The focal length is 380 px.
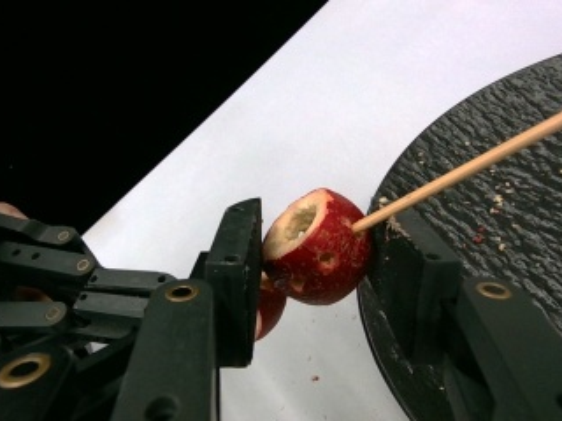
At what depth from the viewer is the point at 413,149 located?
20.7 centimetres

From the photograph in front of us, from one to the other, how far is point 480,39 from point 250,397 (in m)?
0.283

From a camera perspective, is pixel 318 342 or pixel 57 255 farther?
pixel 318 342

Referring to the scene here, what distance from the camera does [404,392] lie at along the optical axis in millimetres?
139

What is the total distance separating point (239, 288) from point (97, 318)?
115 millimetres

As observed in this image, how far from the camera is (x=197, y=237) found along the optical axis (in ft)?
1.069

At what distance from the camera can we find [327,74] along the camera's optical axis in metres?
0.368

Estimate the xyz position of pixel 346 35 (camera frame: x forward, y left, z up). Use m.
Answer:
(0.395, -0.069, 0.182)

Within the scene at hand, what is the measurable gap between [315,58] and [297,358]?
0.315m

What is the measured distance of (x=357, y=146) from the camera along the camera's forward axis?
0.906 feet

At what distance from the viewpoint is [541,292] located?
5.63 inches

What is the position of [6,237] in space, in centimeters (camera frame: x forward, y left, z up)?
(18.8, 13.4, -1.3)

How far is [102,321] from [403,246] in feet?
0.429

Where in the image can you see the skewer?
(524,139)

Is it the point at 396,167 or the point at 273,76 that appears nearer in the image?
the point at 396,167

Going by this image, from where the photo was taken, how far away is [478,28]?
27.8 cm

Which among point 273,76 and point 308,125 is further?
point 273,76

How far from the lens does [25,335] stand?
0.513 ft
